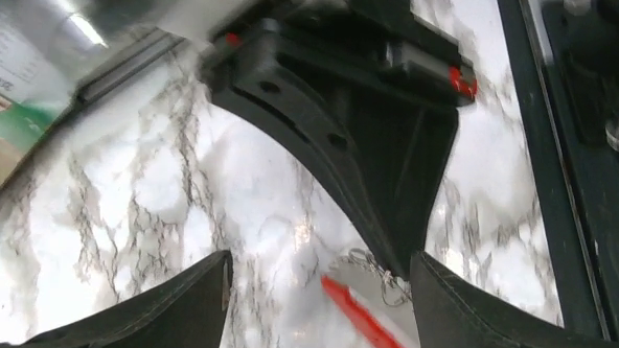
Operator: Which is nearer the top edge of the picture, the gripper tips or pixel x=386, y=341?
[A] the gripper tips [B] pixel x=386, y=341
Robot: [A] the gripper tips
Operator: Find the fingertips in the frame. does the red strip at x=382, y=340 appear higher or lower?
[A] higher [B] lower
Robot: [B] lower
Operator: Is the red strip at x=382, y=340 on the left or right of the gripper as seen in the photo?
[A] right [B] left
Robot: [A] right
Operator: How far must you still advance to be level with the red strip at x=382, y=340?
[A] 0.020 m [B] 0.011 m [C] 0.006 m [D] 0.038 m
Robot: [D] 0.038 m
